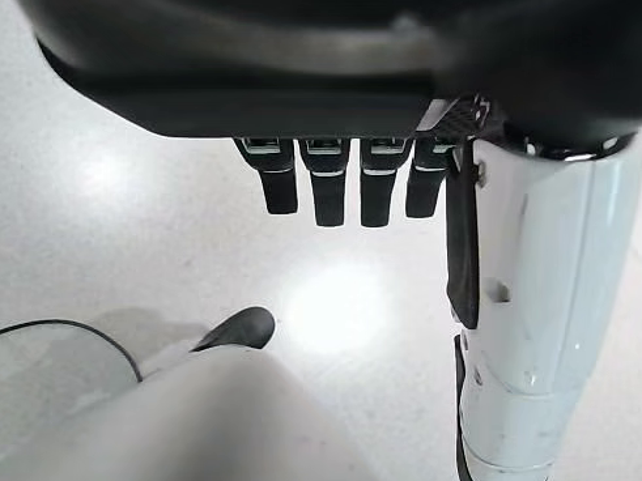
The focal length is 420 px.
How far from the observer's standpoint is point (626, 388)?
0.770 metres

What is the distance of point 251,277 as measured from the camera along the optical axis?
74.6 cm

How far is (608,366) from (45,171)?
108.0cm

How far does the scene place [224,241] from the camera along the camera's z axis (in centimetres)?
75.4

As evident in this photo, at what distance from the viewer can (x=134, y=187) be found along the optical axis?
29.80 inches

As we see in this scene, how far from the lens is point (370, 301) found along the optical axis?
757 millimetres

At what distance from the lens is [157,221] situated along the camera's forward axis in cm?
74.9

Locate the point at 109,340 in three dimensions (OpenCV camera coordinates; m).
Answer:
(-0.335, 0.160, 0.701)

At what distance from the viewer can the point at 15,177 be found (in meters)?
0.741

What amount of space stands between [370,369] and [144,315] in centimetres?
38.9

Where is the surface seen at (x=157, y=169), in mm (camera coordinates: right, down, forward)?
(-283, -123, 767)

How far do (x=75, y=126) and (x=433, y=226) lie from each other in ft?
2.160

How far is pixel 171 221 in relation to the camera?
29.61 inches

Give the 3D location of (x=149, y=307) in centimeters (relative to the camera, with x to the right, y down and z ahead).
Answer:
(-28.0, 11.2, 72.0)

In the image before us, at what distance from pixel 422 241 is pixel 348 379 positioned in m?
0.289

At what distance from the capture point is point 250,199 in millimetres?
774

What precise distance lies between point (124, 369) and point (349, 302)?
37.7 centimetres

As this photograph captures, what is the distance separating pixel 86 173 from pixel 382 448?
27.01 inches
